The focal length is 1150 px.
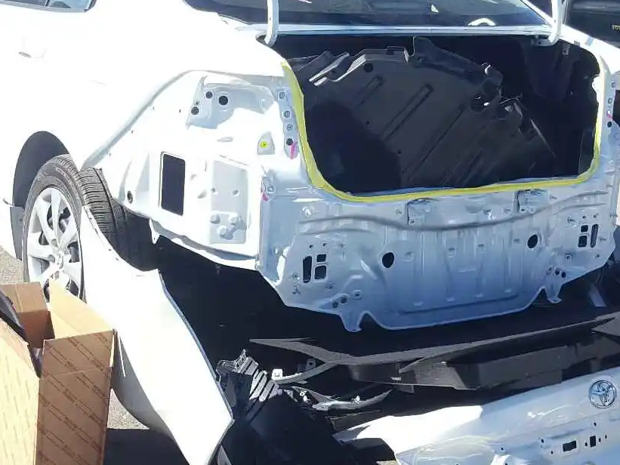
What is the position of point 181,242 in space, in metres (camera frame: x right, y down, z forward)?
(-0.39, 0.03, 3.54)

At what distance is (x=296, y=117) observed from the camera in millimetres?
3358

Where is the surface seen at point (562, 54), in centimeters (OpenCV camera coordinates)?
(93, -66, 425)

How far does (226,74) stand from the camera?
11.1 ft

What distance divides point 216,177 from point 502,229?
1026 mm

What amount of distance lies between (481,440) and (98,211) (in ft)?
4.64

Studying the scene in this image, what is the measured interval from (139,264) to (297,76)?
0.81 m

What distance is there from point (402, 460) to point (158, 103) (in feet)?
4.22

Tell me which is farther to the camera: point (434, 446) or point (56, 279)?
point (56, 279)

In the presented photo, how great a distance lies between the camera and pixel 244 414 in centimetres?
325

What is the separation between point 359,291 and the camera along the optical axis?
3566 mm

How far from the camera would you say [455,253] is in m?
3.75

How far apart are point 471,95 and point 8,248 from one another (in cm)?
200

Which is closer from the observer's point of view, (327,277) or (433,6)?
(327,277)

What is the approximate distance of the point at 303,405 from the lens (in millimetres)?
3362

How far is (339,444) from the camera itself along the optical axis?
3271 millimetres

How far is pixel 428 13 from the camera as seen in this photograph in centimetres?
417

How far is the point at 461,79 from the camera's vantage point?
3.78 meters

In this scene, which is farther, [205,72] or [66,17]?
[66,17]

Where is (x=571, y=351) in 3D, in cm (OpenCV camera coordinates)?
(79, 36, 354)

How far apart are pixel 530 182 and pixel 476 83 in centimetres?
39
